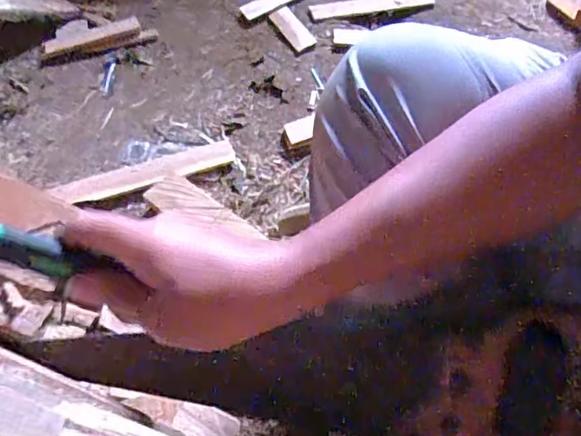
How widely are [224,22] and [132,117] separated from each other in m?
0.220

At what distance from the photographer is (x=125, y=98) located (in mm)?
737

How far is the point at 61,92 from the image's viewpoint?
74.2 cm

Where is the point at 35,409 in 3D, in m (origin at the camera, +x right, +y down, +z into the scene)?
(-0.174, 0.129, 0.406)

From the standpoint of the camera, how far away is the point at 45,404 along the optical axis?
410 millimetres

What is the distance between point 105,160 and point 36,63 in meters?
0.207

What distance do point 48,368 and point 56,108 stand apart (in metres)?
0.375

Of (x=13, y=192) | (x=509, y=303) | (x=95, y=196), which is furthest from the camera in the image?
(x=95, y=196)

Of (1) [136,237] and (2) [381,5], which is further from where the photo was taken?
(2) [381,5]

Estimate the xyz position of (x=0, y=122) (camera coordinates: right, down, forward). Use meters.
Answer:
(-0.382, -0.133, 0.723)

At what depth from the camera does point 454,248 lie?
36.8 centimetres

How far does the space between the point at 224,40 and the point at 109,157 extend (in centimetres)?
25.1

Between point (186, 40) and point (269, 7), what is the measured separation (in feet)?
0.475

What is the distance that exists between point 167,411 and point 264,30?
54.9 cm

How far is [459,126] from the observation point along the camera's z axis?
351 millimetres

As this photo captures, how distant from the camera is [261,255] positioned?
33.1cm

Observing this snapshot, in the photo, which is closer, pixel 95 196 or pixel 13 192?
pixel 13 192

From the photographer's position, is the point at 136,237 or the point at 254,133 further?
the point at 254,133

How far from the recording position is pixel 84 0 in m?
0.825

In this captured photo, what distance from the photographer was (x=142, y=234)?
0.322m

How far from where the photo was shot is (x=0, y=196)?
0.579 m

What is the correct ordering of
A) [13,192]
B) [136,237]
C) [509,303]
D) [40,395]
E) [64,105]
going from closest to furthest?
[136,237] → [509,303] → [40,395] → [13,192] → [64,105]

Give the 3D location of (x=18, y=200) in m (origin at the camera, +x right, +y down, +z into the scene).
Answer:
(-0.284, -0.024, 0.585)
